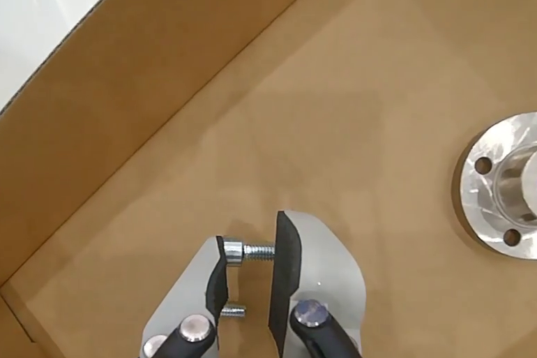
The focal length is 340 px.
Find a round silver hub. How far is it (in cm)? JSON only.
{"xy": [533, 178], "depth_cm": 10.6}
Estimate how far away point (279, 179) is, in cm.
13.9
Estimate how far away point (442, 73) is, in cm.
12.6
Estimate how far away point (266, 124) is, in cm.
13.9
